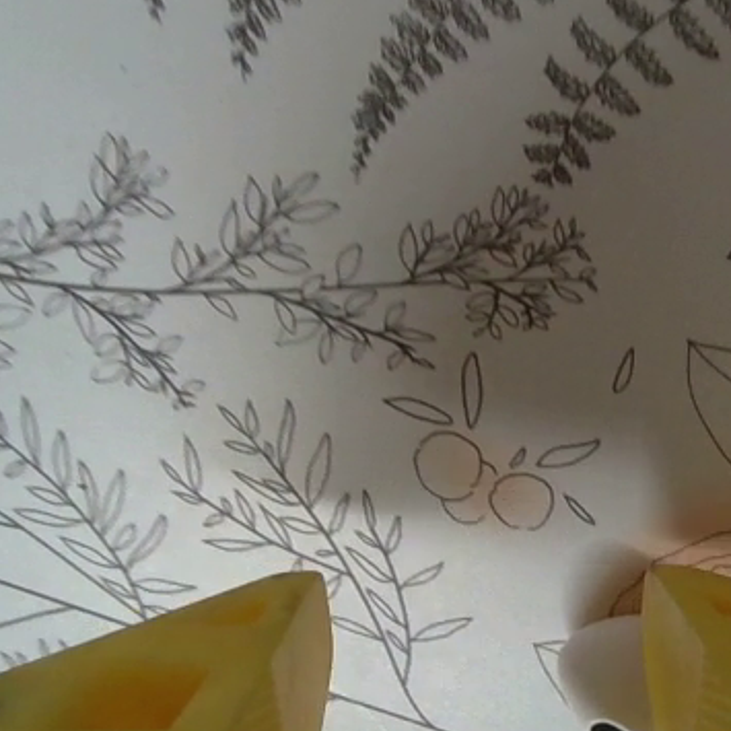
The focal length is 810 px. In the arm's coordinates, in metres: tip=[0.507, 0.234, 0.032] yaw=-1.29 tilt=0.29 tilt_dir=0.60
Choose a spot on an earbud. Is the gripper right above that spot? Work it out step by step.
Earbud: pixel (600, 666)
Going straight down, the gripper lands at: (493, 551)
Error right in the picture ≈ 0.014 m
Error up in the picture ≈ -0.017 m
Picture right, in the arm's axes = (cos(yaw), sin(yaw)) = (cos(-1.29), sin(-1.29)) = (0.277, -0.961)
Picture up, in the arm's axes = (-sin(yaw), cos(yaw)) = (0.961, 0.277)
Move = error right × picture right + error up × picture up = 0.014 × (0.277, -0.961) + (-0.017) × (0.961, 0.277) = (-0.012, -0.018) m
Target = tip + move = (0.507, 0.234) + (-0.012, -0.018) = (0.495, 0.216) m
Length of the move = √((-0.012)² + (-0.018)²) = 0.022 m
Lined up (within 0.02 m)? 0.022 ≥ 0.02, so no
